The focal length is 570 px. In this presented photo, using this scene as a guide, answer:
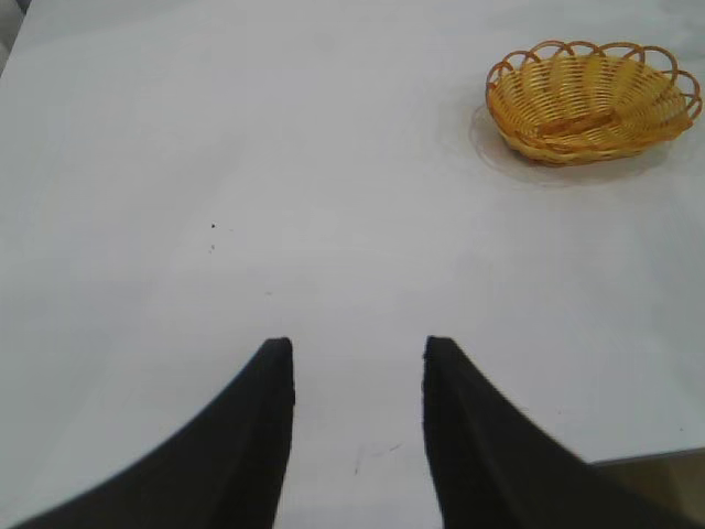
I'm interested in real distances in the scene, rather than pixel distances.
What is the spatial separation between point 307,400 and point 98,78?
0.360 meters

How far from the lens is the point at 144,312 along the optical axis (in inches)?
14.85

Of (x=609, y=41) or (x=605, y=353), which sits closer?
(x=605, y=353)

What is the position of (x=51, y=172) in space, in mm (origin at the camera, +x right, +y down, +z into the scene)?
(-241, -60, 449)

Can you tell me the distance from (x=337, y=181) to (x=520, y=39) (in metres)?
0.248

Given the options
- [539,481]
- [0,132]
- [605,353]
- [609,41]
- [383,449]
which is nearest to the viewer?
[539,481]

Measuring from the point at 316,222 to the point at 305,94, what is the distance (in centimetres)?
14.3

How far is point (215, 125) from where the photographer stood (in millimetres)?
479

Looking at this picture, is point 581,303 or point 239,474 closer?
point 239,474

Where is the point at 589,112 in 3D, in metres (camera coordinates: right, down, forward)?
(0.189, -0.112, 0.470)

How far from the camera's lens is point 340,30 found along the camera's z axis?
1.821ft

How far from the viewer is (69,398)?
0.344 metres

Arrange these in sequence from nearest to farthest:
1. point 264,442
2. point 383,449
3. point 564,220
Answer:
point 264,442, point 383,449, point 564,220

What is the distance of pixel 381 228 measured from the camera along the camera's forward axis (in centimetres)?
41.7

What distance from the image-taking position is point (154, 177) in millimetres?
445

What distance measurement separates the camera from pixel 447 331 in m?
0.369

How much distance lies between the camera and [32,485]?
1.038 ft

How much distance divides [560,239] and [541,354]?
9.4cm

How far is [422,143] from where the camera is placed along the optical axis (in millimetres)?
467

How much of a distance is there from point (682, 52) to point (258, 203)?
41.8cm

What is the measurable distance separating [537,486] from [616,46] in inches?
20.10

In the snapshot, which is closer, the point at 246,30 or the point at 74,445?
the point at 74,445

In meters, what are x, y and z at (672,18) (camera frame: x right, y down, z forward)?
(0.307, -0.228, 0.564)
